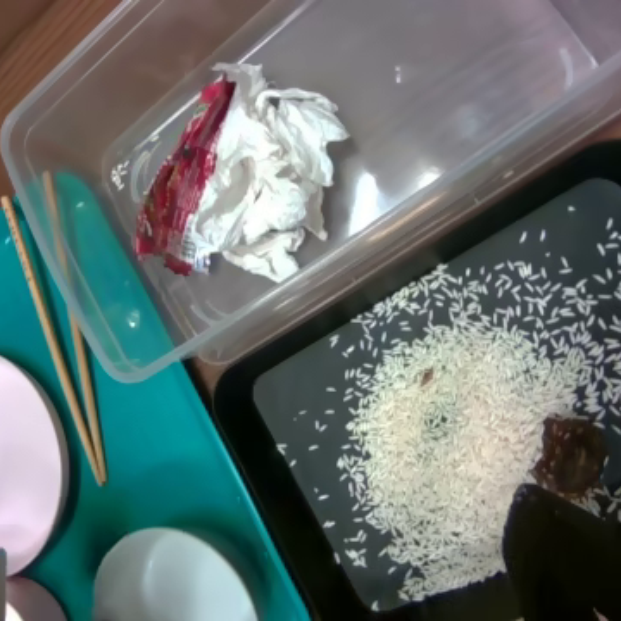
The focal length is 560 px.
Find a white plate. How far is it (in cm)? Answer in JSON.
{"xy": [168, 580], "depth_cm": 39.6}
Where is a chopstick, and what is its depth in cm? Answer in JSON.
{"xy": [61, 370], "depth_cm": 43.2}
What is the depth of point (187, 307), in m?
0.396
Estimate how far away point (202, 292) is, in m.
0.392
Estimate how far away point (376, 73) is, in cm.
34.9
